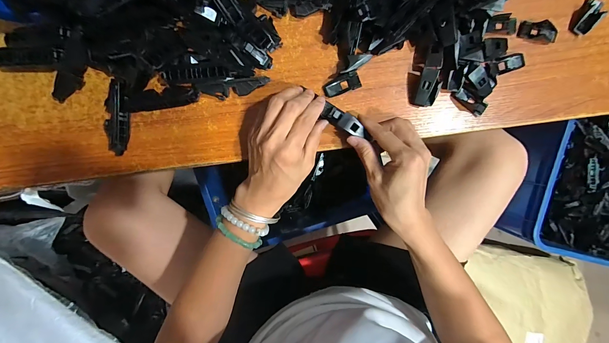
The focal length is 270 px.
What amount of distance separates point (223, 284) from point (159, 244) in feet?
0.445

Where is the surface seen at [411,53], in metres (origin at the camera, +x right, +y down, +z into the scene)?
(0.124, -0.136, 0.311)

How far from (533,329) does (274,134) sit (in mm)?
1128

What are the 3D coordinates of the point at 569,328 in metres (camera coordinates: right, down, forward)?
(0.895, 0.529, 0.908)

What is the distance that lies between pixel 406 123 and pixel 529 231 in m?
0.631

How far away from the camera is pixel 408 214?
0.887 feet

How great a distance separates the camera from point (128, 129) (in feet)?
1.001

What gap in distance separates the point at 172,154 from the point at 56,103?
13.7 centimetres

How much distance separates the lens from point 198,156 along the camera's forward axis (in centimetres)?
31.3

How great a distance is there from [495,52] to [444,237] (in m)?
0.256

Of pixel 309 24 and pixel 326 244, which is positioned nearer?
pixel 309 24

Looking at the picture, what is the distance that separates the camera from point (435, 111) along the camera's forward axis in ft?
1.042

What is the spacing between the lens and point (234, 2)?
26.2 cm

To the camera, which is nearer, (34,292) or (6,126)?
(6,126)

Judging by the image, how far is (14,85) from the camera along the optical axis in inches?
11.58

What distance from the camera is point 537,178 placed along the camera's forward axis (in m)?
0.673

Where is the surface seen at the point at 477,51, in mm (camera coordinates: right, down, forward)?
(186, -129, 289)

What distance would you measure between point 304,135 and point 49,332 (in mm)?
655

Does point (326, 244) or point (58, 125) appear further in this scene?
point (326, 244)

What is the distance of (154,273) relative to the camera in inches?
14.73

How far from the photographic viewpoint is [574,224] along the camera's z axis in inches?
26.95
